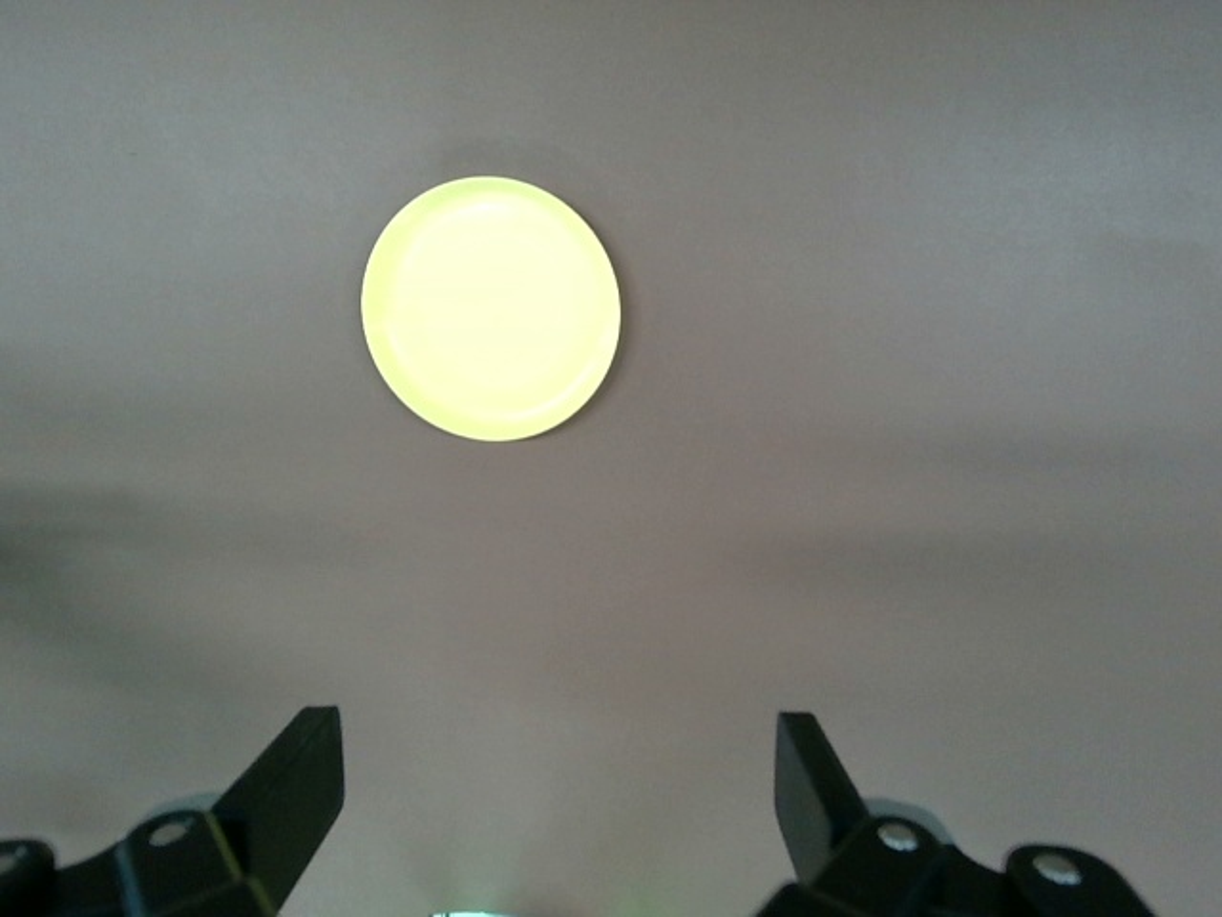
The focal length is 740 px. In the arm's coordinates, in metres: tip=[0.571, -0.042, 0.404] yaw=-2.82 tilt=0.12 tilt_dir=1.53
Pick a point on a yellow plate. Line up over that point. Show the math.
Yellow plate: at (489, 297)
Going straight down, the gripper lands at: (618, 419)
Offset right in the picture: about -0.093 m
Offset up in the picture: about 0.091 m
Picture right, in the arm's axes = (cos(yaw), sin(yaw)) = (cos(-2.82), sin(-2.82)) = (-0.949, -0.316)
Picture up, in the arm's axes = (-sin(yaw), cos(yaw)) = (0.316, -0.949)
Move = offset right * picture right + offset up * picture up = -0.093 * (-0.949, -0.316) + 0.091 * (0.316, -0.949) = (0.117, -0.057) m
Goal = tip + move = (0.571, -0.042) + (0.117, -0.057) = (0.688, -0.099) m
Distance to move = sqrt(0.117^2 + (-0.057)^2) = 0.130 m
Lined up before the move (within 0.02 m)? 0.130 >= 0.02, so no
